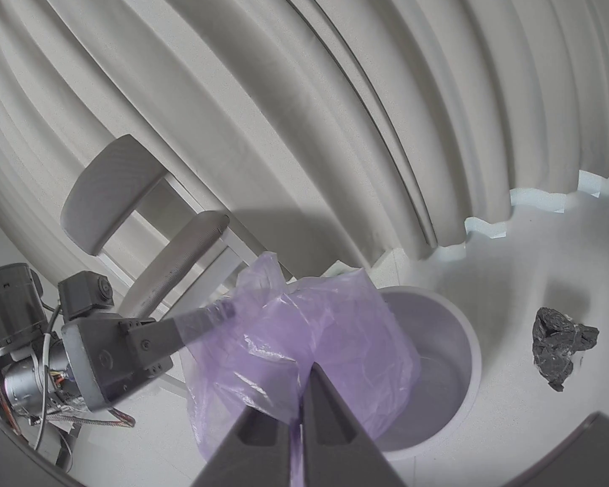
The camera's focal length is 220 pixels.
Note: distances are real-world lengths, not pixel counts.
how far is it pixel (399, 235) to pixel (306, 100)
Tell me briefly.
I'd say 39.4 centimetres.

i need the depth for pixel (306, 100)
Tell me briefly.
Looks like 42.7 centimetres.

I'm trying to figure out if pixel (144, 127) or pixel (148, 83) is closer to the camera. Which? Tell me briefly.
The closer one is pixel (148, 83).

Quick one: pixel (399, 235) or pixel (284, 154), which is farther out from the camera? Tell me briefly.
It's pixel (399, 235).

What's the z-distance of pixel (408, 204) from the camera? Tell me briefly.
I'd say 47.8 centimetres.

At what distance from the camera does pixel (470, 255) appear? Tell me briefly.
It's about 49.6 centimetres away.

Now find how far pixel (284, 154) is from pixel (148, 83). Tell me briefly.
Around 39.0 centimetres.

